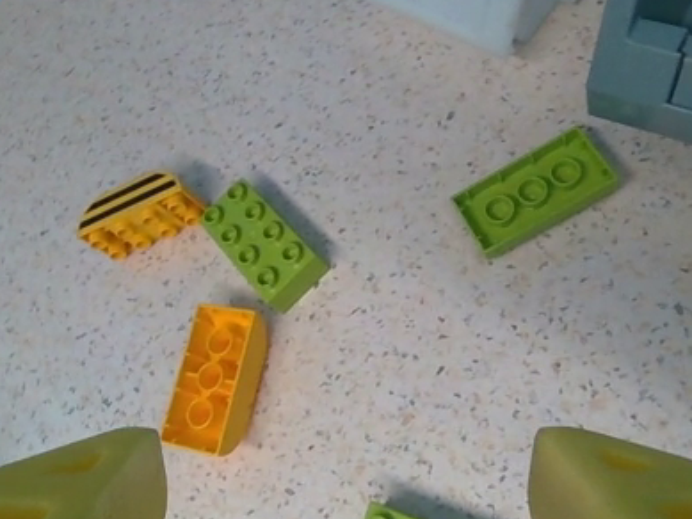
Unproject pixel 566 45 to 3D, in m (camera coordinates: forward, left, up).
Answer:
(0.331, -0.107, 0.104)

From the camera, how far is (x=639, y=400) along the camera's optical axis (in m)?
0.268

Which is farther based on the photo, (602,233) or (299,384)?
(299,384)

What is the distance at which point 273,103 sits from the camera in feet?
1.256

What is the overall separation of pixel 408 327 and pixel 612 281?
0.287 feet

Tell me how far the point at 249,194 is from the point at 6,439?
18.2 cm

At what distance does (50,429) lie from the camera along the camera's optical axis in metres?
0.358

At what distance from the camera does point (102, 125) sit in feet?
1.397

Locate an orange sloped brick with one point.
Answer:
(212, 379)

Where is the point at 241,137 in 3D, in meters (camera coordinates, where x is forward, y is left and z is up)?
(0.382, 0.058, 0.068)

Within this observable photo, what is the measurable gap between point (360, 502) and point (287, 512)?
3.3cm

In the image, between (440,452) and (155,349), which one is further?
(155,349)

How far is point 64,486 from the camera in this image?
0.075 meters

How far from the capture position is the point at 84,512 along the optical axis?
2.72 inches

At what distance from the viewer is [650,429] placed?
0.264 metres

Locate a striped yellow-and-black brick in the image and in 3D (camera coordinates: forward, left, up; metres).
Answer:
(137, 212), at (0.350, 0.105, 0.024)

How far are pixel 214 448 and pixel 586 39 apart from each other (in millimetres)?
255

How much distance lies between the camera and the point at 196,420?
30.9 cm

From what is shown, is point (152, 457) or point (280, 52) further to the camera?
point (280, 52)
